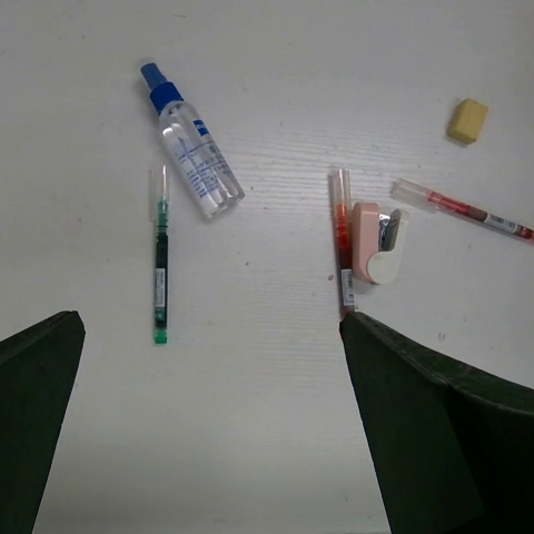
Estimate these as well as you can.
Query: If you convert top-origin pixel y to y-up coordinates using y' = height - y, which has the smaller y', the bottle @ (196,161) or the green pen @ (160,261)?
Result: the green pen
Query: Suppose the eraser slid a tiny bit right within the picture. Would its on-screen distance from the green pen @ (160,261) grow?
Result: yes
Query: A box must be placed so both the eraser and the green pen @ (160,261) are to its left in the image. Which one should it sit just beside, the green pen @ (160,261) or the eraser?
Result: the eraser
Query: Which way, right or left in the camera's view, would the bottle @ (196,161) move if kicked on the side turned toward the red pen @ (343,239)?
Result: left
